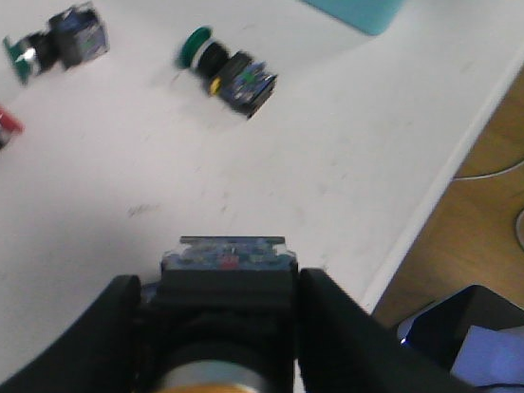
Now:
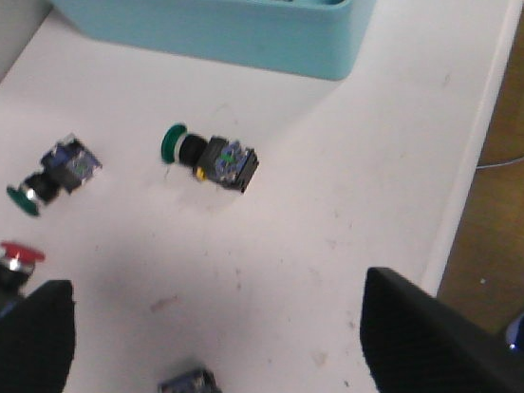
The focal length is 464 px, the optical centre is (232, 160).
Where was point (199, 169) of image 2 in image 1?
[217, 80]
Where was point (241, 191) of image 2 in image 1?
[248, 116]
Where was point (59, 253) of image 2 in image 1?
[39, 130]
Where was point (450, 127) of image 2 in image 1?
[455, 113]
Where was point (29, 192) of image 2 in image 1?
[29, 51]
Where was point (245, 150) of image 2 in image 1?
[268, 74]
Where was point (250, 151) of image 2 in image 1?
[272, 77]
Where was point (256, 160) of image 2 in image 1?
[272, 90]
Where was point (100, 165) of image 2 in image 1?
[106, 49]
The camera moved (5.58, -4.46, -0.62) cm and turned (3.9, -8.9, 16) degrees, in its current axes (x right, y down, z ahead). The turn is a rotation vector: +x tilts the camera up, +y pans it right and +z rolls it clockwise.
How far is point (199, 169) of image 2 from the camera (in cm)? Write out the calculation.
In image 1: (217, 80)
Lens distortion: small
With the camera's turn undone = (217, 80) rotated by (-3.9, 8.9, -16) degrees = (271, 109)
Parallax in x = 271 − 199 = 72 px
Pixels from centre = 271 − 232 = 39 px
Depth = (focal length × move right − pixels from centre × move ahead) / parallax = (464 × 5.58 − 39 × (-0.62)) / 72 = (2589.12 − (-24.18)) / 72 = 2613.3 / 72 = 36.3 cm
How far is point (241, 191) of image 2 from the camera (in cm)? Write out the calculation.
In image 1: (248, 116)
Lens distortion: small
With the camera's turn undone = (248, 116) rotated by (-3.9, 8.9, -16) degrees = (311, 134)
Parallax in x = 311 − 241 = 70 px
Pixels from centre = 311 − 232 = 79 px
Depth = (focal length × move right − pixels from centre × move ahead) / parallax = (464 × 5.58 − 79 × (-0.62)) / 70 = (2589.12 − (-48.98)) / 70 = 2638.1 / 70 = 37.7 cm
